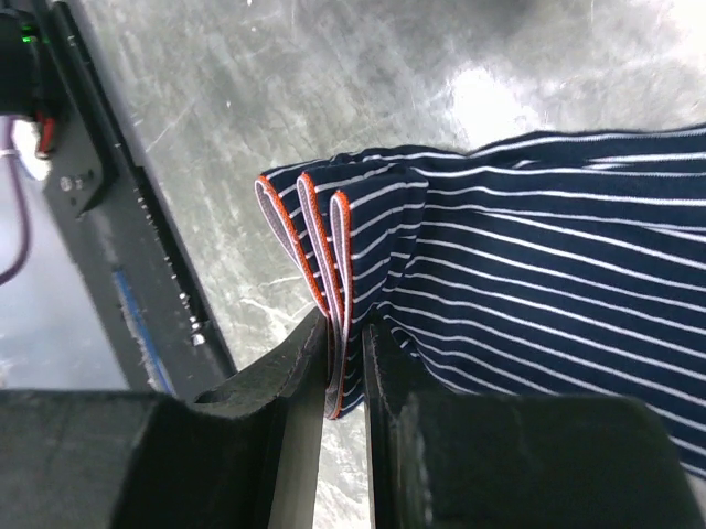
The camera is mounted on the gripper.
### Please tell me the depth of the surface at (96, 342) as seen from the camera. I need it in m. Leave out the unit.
0.351

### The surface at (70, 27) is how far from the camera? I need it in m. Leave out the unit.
0.268

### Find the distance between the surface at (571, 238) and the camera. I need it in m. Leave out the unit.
0.121

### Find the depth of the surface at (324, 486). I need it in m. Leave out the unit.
0.225

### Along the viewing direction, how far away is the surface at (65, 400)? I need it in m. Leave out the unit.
0.034

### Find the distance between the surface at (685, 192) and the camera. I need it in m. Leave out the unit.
0.104

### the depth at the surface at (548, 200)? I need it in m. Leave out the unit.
0.124

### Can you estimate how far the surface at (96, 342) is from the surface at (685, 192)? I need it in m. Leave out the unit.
0.393

